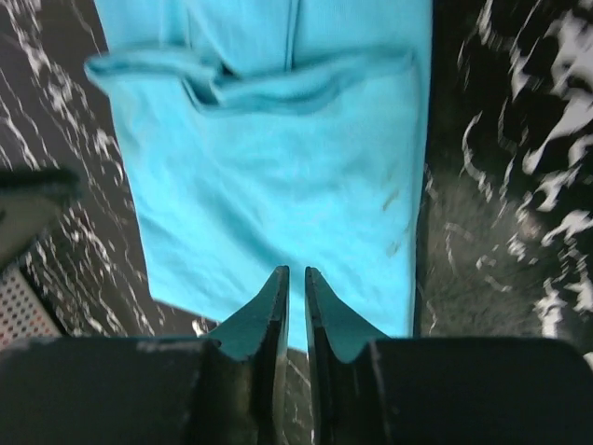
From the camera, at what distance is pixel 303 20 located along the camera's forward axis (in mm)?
159

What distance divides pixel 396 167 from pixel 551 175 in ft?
0.217

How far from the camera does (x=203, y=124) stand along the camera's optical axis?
0.197 m

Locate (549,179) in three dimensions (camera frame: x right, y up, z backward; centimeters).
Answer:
(11.1, 1.9, -15.8)

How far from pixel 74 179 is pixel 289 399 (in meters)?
0.256

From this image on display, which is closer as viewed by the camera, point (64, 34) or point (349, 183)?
point (349, 183)

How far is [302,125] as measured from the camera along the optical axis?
18.9 cm

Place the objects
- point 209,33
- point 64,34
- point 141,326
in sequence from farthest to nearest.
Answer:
1. point 141,326
2. point 64,34
3. point 209,33

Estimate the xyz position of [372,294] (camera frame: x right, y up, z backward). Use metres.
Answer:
(0.045, -0.042, -0.214)

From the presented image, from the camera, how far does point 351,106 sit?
176 mm

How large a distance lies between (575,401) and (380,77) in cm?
15.5

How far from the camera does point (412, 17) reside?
5.84 inches

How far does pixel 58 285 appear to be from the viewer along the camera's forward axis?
487 mm

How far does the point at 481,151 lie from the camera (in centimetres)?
16.6

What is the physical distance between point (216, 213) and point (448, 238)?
149 mm

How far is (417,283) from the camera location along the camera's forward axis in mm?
215

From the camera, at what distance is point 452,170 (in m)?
0.176

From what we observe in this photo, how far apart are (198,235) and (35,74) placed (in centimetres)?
19.7

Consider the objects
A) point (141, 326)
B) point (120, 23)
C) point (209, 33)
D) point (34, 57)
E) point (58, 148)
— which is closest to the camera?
point (209, 33)

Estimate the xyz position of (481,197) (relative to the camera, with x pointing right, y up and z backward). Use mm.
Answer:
(90, 12, -175)

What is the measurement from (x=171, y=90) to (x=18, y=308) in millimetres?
468

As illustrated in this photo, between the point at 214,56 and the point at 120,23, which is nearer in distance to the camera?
the point at 214,56

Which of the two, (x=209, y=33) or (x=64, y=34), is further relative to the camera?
(x=64, y=34)
